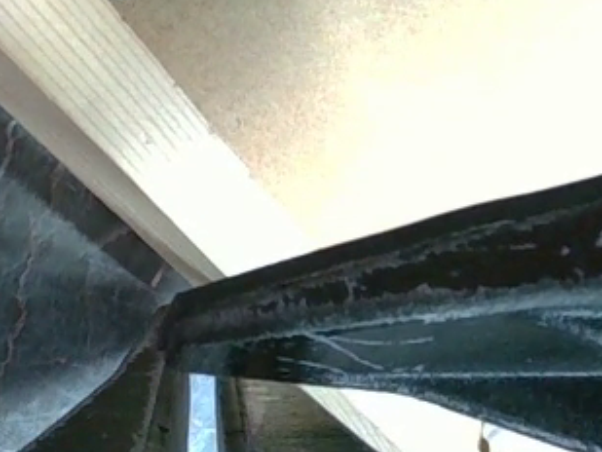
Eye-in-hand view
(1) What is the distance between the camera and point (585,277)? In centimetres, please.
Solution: Around 6.9 centimetres.
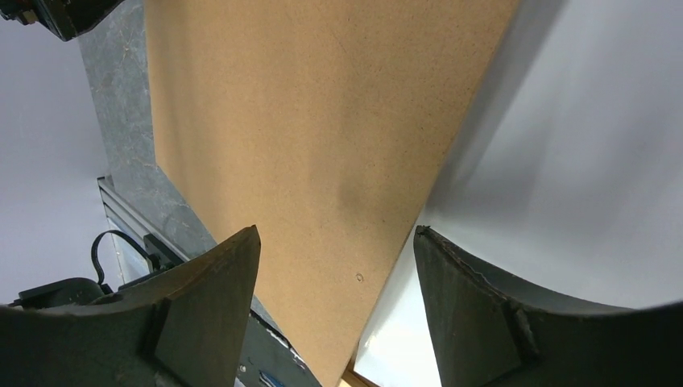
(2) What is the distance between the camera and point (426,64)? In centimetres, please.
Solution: Around 13.6 centimetres.
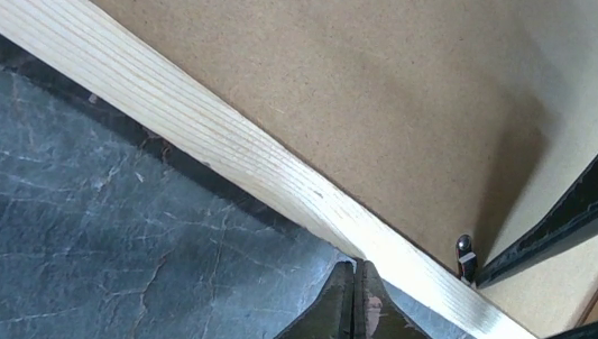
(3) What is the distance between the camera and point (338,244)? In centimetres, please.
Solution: Around 14.0 centimetres.
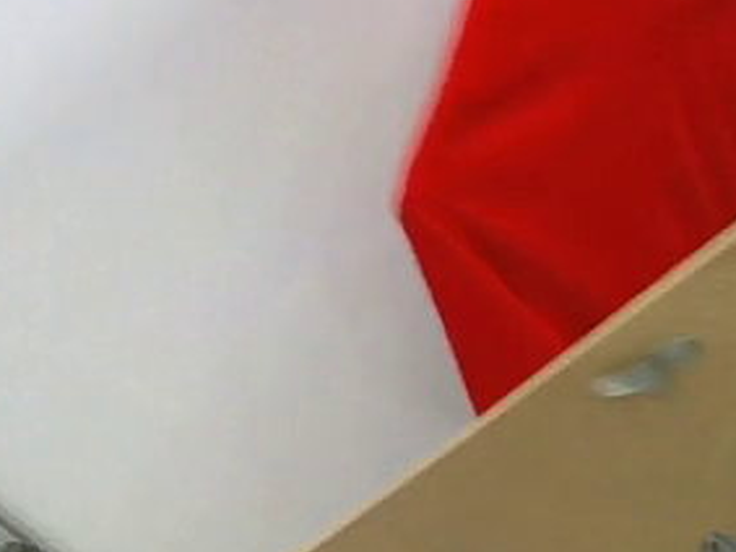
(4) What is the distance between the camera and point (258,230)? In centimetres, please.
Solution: Around 66.5 centimetres.
